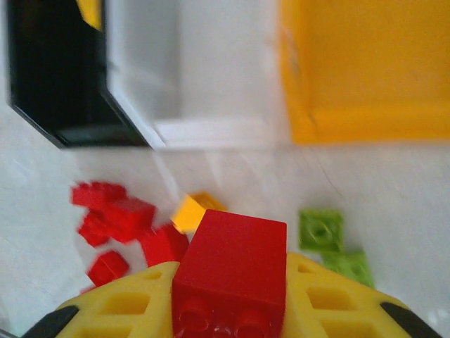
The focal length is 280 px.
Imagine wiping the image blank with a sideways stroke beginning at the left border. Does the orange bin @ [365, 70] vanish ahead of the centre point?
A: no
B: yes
A
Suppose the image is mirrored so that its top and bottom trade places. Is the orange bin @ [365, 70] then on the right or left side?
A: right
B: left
A
